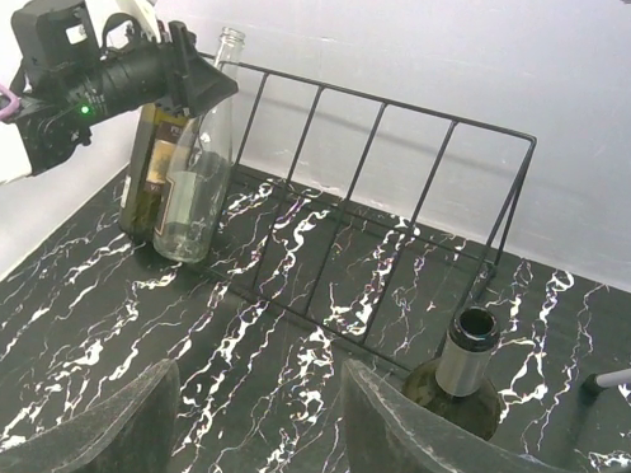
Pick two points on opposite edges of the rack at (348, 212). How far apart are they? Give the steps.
Real span ≈ 30.6 cm
Edges: (330, 333), (388, 100)
Apparent span = √((388 − 330)² + (333 − 100)²) = 240 px
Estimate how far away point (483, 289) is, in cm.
64.6
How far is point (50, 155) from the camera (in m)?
0.476
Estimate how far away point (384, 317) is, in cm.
64.3
